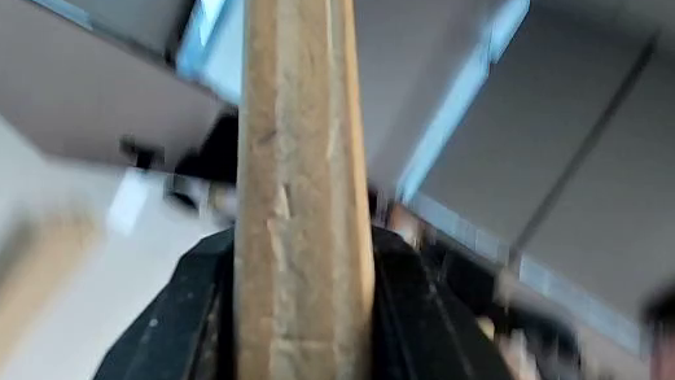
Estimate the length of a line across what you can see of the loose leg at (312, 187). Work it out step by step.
Physical span ≈ 2.3 cm
Edge pixels: (239, 188), (365, 187)
Span in the image = √((365 - 239)² + (188 - 187)²) = 126 px
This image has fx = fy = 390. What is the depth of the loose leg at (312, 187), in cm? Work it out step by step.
Distance from the camera = focal length × physical span / span in the image = 390 × 2.3 / 126 = 7.1 cm
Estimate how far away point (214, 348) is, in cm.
6.2
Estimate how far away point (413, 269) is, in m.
0.068
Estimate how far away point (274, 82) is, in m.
0.075
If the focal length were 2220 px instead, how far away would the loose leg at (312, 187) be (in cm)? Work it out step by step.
Distance from the camera = focal length × physical span / span in the image = 2220 × 2.3 / 126 = 40.5 cm
